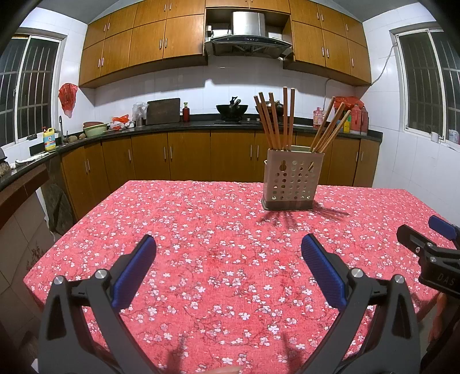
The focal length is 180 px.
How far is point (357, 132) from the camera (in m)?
1.609
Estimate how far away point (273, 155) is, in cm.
35.5
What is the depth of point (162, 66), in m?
1.556
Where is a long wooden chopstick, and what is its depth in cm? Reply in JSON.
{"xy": [256, 97], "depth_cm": 28.2}
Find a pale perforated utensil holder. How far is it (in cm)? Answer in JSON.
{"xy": [289, 186], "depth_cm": 39.2}
